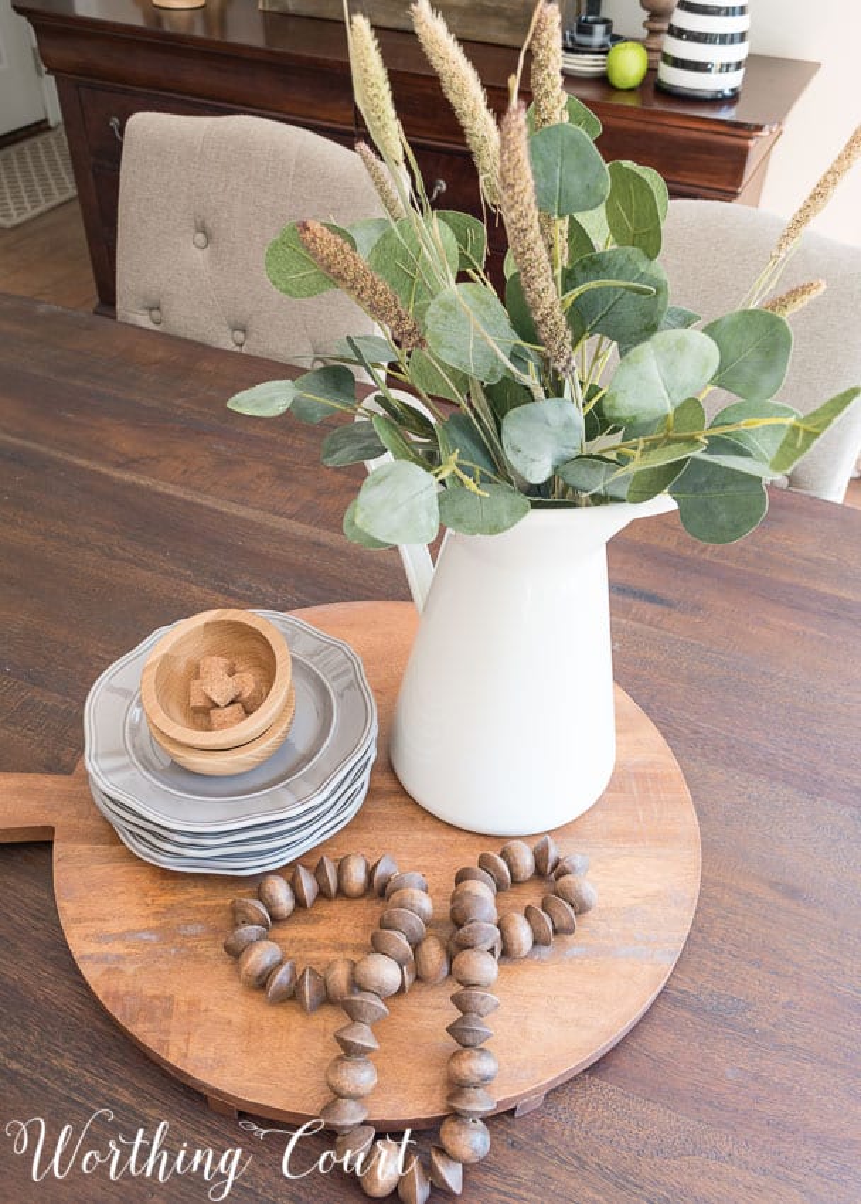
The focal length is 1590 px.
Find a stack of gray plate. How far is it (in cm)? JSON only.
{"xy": [248, 798], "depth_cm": 123.5}
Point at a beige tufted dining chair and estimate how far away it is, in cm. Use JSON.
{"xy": [230, 230], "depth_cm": 221.5}
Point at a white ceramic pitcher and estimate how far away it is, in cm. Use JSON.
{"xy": [513, 672], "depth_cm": 119.3}
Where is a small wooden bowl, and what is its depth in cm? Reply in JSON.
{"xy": [186, 666], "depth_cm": 127.9}
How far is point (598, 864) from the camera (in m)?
1.27
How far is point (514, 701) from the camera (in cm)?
120.4
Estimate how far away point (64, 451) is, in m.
1.76
